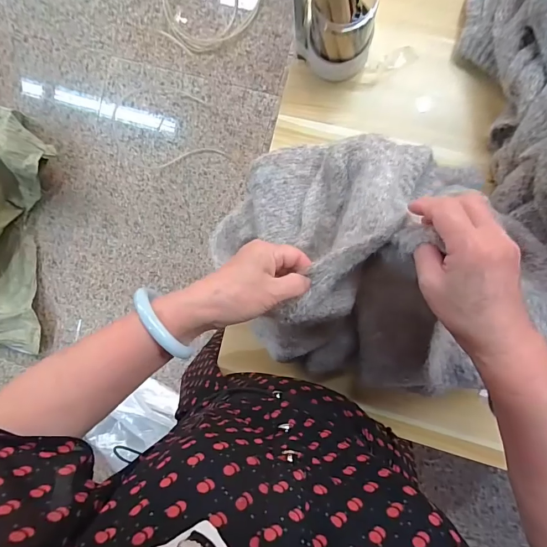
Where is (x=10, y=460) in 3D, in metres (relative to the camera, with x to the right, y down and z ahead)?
(-0.172, 0.123, 0.224)

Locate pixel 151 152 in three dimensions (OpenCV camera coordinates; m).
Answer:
(-0.431, -0.420, 1.297)

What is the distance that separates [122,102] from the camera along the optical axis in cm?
128.8

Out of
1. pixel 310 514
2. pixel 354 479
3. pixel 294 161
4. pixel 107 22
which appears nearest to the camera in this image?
pixel 310 514

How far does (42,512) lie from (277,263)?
0.231m

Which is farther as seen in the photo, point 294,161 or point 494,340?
point 294,161

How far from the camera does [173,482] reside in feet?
0.698

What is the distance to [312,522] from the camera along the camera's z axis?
0.205 m

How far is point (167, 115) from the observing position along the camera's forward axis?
1.279m

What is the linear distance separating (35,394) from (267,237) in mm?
312

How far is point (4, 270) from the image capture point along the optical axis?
1371 mm

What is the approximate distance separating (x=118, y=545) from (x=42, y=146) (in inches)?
52.25

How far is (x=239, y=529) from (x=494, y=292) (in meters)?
0.223

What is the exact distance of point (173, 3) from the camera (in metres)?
1.246

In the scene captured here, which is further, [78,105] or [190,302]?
[78,105]

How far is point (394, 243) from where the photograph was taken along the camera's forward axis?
1.066 feet

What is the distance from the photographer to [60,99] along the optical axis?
4.338 ft

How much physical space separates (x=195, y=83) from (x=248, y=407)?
1203mm

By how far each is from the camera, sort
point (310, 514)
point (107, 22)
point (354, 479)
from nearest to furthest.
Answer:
point (310, 514), point (354, 479), point (107, 22)

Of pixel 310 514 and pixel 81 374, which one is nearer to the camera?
pixel 310 514

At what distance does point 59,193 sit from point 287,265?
4.323ft

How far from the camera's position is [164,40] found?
1265mm

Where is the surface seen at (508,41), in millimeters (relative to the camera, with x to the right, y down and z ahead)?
(267, -264, 451)
